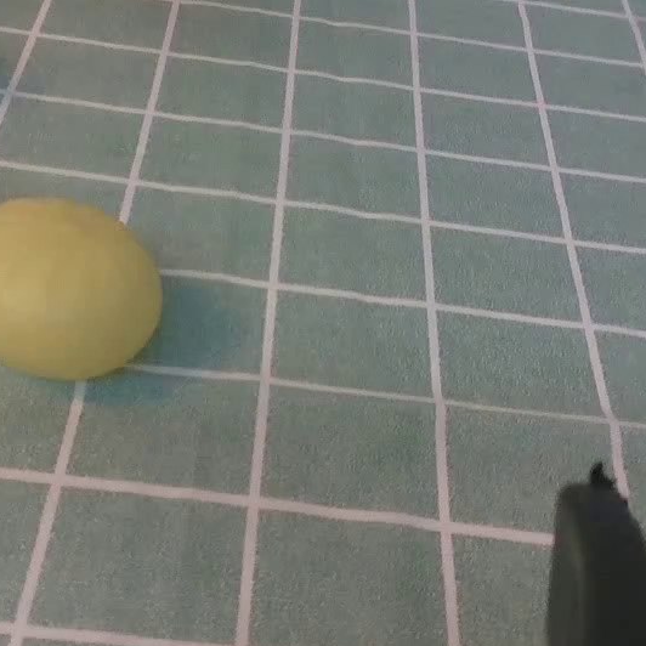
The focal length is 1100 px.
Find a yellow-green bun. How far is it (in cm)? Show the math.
Position in the image: (51, 268)
Edges: (54, 199), (54, 379)
Apparent size = 379 - 199 = 180 px
Real size ≈ 4.7 cm
Depth = focal length * real size / apparent size = 1100 * 4.7 / 180 = 28.7 cm
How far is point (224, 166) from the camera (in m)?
0.36
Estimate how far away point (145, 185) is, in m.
0.35
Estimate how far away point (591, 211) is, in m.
0.37
